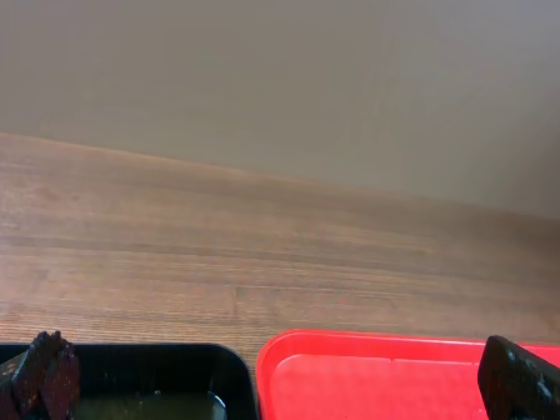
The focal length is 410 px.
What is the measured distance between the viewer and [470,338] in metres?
0.407

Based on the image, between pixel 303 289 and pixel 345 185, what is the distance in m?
0.301

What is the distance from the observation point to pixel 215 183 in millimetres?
562

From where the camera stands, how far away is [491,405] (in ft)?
0.293

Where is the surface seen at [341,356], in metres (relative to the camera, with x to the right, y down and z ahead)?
(0.051, 0.122, 0.335)

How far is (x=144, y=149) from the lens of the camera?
0.586 m

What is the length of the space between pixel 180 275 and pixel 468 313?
0.311 meters

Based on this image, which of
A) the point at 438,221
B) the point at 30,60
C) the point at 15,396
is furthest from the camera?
the point at 438,221

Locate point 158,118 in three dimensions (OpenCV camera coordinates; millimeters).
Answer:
(-171, -128, 568)

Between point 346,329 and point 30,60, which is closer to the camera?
point 346,329

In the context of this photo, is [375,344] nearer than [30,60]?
Yes

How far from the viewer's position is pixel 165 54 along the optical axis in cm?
52.8

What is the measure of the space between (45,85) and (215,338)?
0.414 metres

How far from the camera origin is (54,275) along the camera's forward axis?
13.30 inches

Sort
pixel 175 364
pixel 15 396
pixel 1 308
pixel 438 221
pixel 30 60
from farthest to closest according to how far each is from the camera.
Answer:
pixel 438 221, pixel 30 60, pixel 1 308, pixel 175 364, pixel 15 396

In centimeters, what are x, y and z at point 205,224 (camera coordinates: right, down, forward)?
(-8.6, 1.7, 46.7)

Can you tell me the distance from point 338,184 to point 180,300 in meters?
0.385

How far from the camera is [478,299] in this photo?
0.474m

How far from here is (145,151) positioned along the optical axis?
0.588 m

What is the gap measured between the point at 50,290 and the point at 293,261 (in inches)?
9.20

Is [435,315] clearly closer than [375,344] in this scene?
No

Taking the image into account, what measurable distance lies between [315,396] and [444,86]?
0.513m

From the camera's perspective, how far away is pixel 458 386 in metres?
0.338
